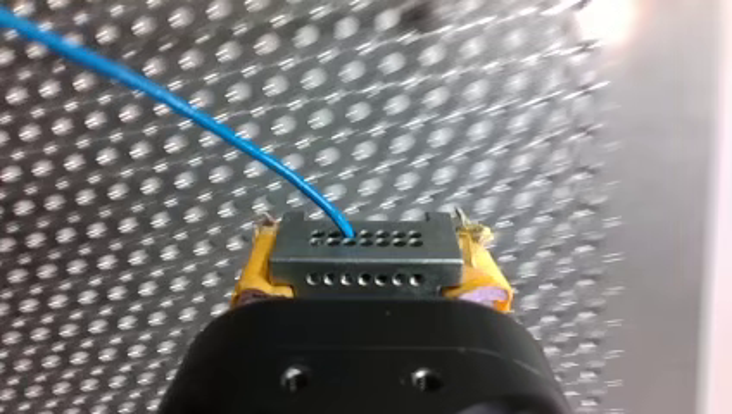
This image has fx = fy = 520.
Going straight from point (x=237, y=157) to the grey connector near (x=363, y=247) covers 17.9 centimetres.
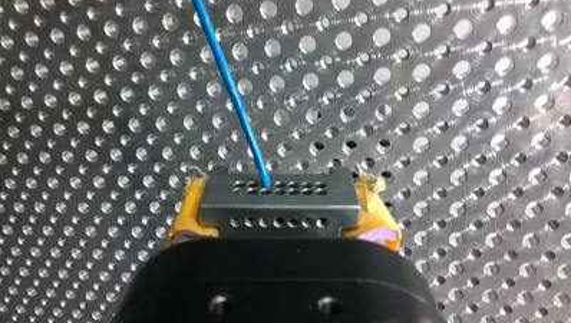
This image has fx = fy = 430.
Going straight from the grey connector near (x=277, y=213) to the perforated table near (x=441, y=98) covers 15.6 centimetres.
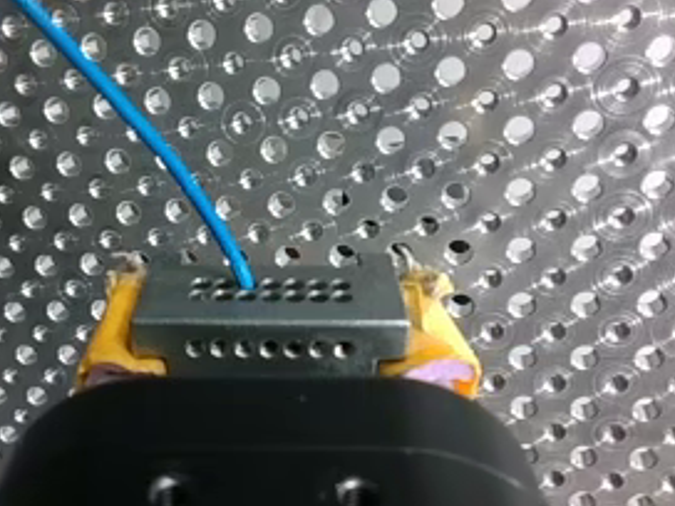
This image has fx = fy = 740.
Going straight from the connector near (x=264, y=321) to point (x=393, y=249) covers 15.3 centimetres.
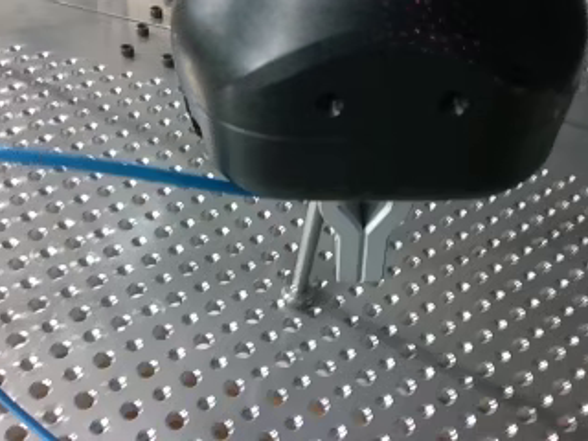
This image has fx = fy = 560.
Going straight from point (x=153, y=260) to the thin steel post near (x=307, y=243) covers 9.0 centimetres.
